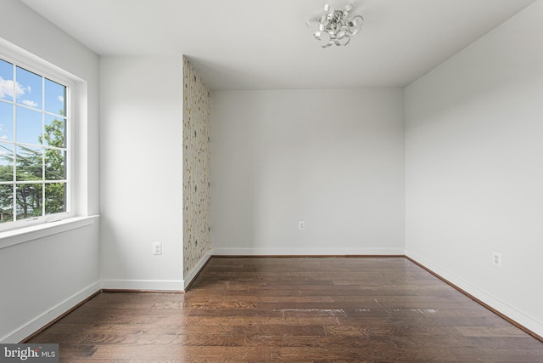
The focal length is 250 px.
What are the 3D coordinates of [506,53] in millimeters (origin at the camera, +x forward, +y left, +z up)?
(2016, -1931, 1051)

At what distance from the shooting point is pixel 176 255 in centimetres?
252

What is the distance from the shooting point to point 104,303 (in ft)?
7.47

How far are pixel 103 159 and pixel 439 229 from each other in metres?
3.77

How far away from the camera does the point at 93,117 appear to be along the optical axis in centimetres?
245

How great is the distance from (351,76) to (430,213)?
77.5 inches

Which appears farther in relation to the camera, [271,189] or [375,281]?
[271,189]

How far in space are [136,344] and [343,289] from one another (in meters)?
1.87

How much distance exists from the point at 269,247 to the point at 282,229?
1.11 ft

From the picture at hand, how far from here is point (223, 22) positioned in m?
1.98

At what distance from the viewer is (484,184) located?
224 cm

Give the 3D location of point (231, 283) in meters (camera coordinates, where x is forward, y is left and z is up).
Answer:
(2.68, 0.44, -1.11)

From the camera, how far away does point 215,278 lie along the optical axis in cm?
283

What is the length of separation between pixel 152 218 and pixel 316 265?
6.77 feet

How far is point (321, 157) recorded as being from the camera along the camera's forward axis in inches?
141

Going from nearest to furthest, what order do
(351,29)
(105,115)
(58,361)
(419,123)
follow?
(58,361), (351,29), (105,115), (419,123)

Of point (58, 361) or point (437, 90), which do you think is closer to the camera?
point (58, 361)

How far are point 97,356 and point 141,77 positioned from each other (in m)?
2.38

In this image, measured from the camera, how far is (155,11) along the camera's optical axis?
72.9 inches

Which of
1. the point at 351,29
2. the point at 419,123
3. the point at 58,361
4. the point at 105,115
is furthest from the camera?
the point at 419,123

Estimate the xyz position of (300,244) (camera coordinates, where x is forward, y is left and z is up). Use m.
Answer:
(3.59, -0.43, -0.92)

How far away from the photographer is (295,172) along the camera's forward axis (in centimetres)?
359

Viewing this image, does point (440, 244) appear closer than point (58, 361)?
No
